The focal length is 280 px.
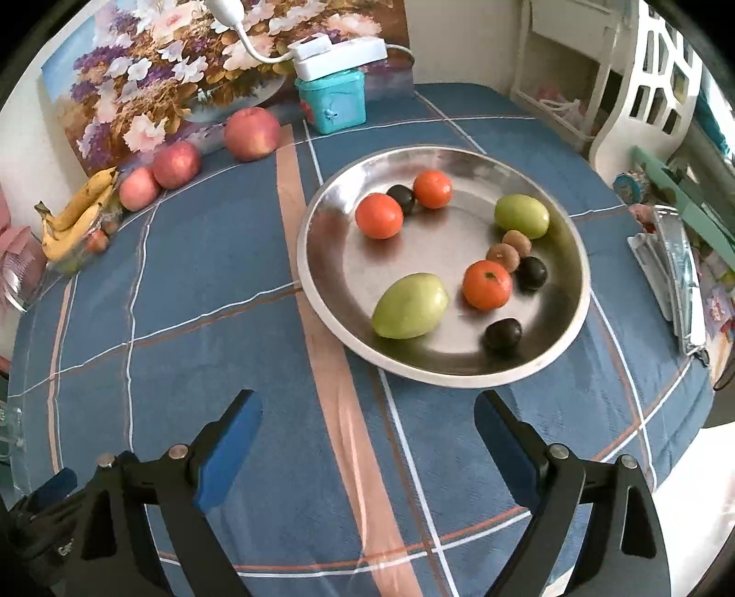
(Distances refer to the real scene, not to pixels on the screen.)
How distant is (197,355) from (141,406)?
8.3cm

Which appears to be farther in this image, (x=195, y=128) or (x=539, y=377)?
(x=195, y=128)

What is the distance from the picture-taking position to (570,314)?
163 millimetres

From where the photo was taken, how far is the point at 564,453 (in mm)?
62

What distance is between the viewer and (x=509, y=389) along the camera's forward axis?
173mm

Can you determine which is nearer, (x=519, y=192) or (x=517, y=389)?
(x=517, y=389)

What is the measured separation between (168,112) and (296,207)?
311 millimetres

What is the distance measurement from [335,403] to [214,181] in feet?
1.051

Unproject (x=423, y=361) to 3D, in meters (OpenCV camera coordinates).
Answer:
(0.037, 0.030, 0.178)

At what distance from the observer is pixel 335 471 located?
0.533ft

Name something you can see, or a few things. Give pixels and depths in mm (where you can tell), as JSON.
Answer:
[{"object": "teal box", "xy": [333, 104], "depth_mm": 287}, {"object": "white chair", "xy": [643, 106]}, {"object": "round steel plate", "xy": [322, 221], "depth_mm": 222}, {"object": "flower painting", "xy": [175, 55]}]

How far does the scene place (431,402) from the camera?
17.7 cm

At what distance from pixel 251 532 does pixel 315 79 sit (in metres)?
0.461

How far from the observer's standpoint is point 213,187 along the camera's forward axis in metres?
0.297

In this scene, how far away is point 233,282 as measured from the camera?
23.1 cm

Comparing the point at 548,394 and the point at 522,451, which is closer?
the point at 522,451

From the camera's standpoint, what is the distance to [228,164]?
321 mm

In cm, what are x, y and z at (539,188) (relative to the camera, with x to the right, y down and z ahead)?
(16.3, -11.9, 20.9)
